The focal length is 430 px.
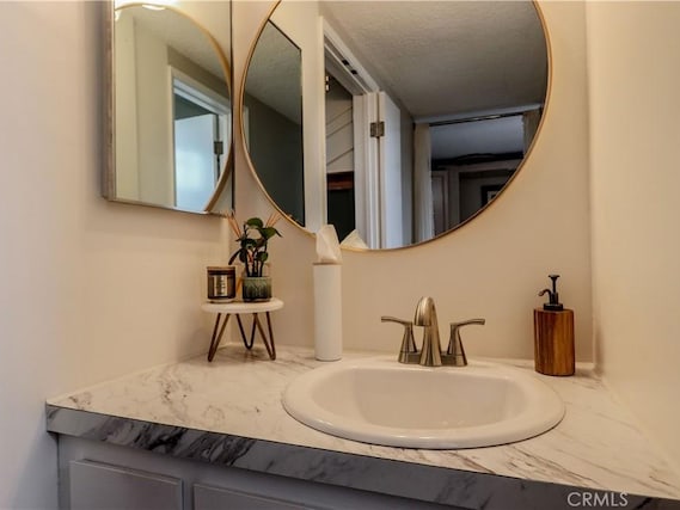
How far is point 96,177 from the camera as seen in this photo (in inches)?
33.7

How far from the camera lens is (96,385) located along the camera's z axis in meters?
0.84

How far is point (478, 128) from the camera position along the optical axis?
3.31 ft

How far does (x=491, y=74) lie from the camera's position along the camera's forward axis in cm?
100

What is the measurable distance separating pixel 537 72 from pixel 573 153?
0.66ft

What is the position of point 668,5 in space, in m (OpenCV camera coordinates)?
(0.38, -0.29, 0.50)

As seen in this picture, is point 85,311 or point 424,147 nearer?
point 85,311

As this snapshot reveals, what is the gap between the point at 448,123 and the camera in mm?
1036

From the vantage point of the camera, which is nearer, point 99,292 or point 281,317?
point 99,292

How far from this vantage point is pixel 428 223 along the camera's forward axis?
1038mm

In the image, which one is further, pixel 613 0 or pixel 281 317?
pixel 281 317

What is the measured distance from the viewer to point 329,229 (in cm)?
104

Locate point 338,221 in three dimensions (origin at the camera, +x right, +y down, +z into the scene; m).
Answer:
(0.00, -0.09, 1.12)

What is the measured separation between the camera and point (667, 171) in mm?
512

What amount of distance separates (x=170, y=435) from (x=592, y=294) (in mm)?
871

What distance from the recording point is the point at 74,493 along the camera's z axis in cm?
76

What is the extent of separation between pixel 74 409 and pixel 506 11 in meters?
1.19

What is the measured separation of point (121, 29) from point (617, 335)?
1.11 metres

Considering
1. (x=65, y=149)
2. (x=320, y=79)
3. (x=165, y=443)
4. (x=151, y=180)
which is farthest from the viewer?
(x=320, y=79)

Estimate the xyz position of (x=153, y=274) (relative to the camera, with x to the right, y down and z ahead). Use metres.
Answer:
(-0.42, 0.04, 0.98)

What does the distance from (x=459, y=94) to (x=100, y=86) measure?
78cm

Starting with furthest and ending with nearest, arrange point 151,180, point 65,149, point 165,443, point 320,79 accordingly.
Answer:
point 320,79 > point 151,180 > point 65,149 > point 165,443

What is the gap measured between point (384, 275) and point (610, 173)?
52cm
